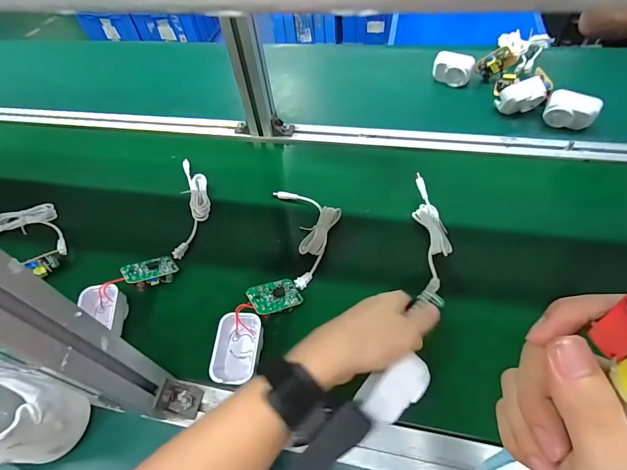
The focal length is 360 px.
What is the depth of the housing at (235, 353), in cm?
38.4
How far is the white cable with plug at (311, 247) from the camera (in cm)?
48.5
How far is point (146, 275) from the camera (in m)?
0.445
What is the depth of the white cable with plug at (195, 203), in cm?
53.4
